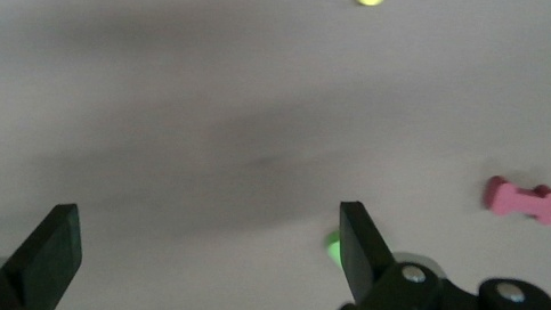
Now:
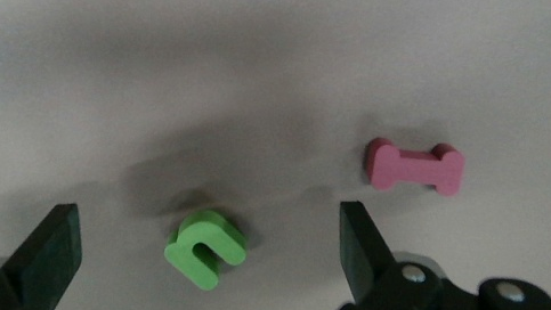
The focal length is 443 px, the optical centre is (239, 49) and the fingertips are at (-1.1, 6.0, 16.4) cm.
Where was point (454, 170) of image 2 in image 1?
out of view
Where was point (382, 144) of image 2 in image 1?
[500, 180]
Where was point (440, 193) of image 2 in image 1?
[540, 222]
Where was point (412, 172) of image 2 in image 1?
[520, 204]
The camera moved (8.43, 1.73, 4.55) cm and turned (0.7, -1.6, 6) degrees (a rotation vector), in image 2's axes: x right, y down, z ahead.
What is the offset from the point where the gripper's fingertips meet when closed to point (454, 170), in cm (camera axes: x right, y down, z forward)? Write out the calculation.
In image 1: out of view, so can't triangulate
Depth ≈ 15.5 cm
Right of the camera = (x - centre x) · depth / focal length = (454 - 239) · 15.5 / 443 = 7.5 cm
Down from the camera = (y - centre y) · depth / focal length = (170 - 49) · 15.5 / 443 = 4.2 cm
Offset = (right, down, depth) - fingertips = (7.5, 4.2, 15.5) - (-1.1, 6.0, 16.4) = (8.6, -1.8, -0.9) cm
If I closed now, would that point be between the fingertips? no
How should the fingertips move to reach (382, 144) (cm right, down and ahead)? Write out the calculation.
In image 1: (500, 180)
Lens distortion: small
Corrected for the turn = (500, 180) rotated by (-0.7, 1.6, -6) degrees = (531, 159)
Shift in x = 531 - 382 = 149 px
Pixels from centre = 531 - 239 = 292 px
Depth = (focal length · move right - pixels from centre · move ahead) / shift = (443 · 8.43 - 292 · 4.55) / 149 = (3734.49 - 1328.6) / 149 = 2405.89 / 149 = 16.1 cm
Right of the camera = (x - centre x) · depth / focal length = (382 - 239) · 16.1 / 443 = 5.2 cm
Down from the camera = (y - centre y) · depth / focal length = (144 - 49) · 16.1 / 443 = 3.5 cm
Offset = (right, down, depth) - fingertips = (5.2, 3.5, 16.1) - (-1.1, 6.0, 16.4) = (6.3, -2.5, -0.3) cm
If I closed now, would that point be between the fingertips? no
